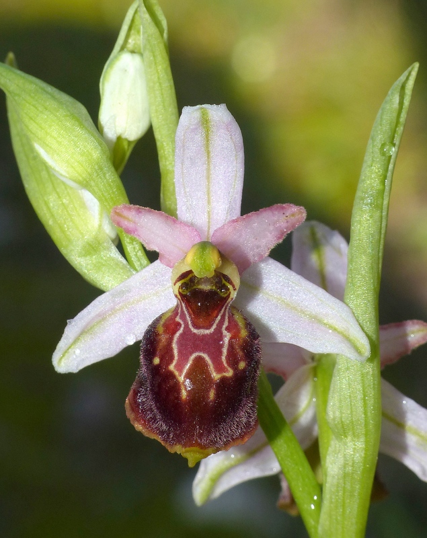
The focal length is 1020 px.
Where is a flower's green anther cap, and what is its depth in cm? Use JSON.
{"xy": [203, 259], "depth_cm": 7.0}
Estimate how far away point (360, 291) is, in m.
0.070
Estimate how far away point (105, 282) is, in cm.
7.7
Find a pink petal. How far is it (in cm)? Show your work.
Pixel: (298, 311)
Opposite edges: (241, 279), (368, 352)
Apparent span = sqrt((368 - 241)**2 + (352 - 279)**2) = 146 px
Real span ~ 1.0 cm
Depth = focal length * real span / apparent span = 1020 * 1.0 / 146 = 7.0 cm
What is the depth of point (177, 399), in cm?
6.9
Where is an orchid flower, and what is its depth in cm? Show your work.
Pixel: (201, 298)
Opposite edges: (190, 463), (225, 107)
Apparent span = sqrt((225 - 190)**2 + (463 - 107)**2) = 358 px
Real span ~ 2.5 cm
Depth = focal length * real span / apparent span = 1020 * 2.5 / 358 = 7.1 cm
